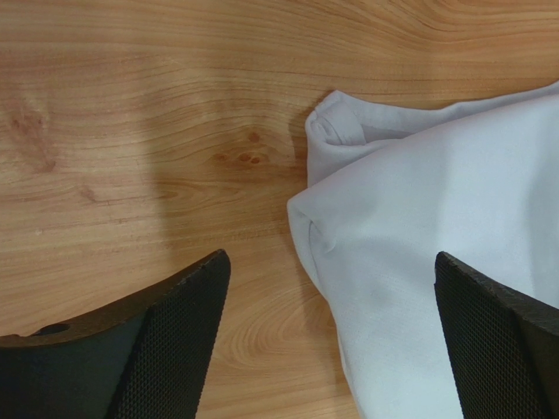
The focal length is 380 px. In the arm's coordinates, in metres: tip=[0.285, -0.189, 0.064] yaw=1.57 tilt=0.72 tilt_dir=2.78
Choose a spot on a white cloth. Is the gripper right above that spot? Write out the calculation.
White cloth: pixel (497, 201)
Going straight down, the gripper lands at: (310, 238)
Offset right in the image ~ 0.107 m
Offset up in the image ~ 0.013 m
Image right, in the arm's axes = (cos(yaw), sin(yaw)) = (cos(1.57), sin(1.57)) = (0.001, 1.000)
Image up, in the arm's axes = (-sin(yaw), cos(yaw)) = (-1.000, 0.001)
Move = offset right * image right + offset up * image up = 0.107 * (0.001, 1.000) + 0.013 * (-1.000, 0.001) = (-0.013, 0.107) m
Target = tip + move = (0.285, -0.189) + (-0.013, 0.107) = (0.272, -0.082) m
Length of the move = sqrt((-0.013)**2 + 0.107**2) = 0.108 m
Lined up (within 0.02 m)? 0.108 >= 0.02, so no
